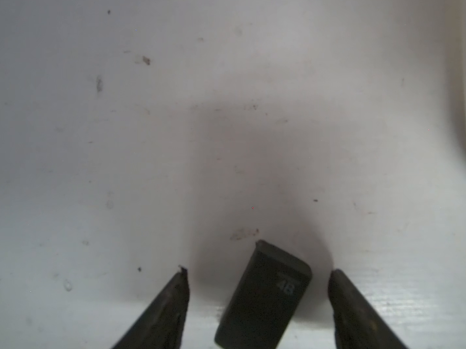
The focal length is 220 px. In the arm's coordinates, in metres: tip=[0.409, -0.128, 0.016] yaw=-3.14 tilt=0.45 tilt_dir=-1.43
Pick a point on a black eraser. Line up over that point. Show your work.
Black eraser: pixel (261, 303)
Where the gripper would land: (255, 280)
Error right in the picture ~ 0.003 m
Error up in the picture ~ -0.007 m
Picture right, in the arm's axes = (cos(yaw), sin(yaw)) = (cos(-3.14), sin(-3.14)) = (-1.000, -0.002)
Picture up, in the arm's axes = (-sin(yaw), cos(yaw)) = (0.002, -1.000)
Move = error right * picture right + error up * picture up = 0.003 * (-1.000, -0.002) + (-0.007) * (0.002, -1.000) = (-0.003, 0.007) m
Goal = tip + move = (0.409, -0.128) + (-0.003, 0.007) = (0.406, -0.121) m
Distance to move = sqrt((-0.003)**2 + 0.007**2) = 0.008 m
Lined up before moving (within 0.02 m)? 0.008 < 0.02, so yes
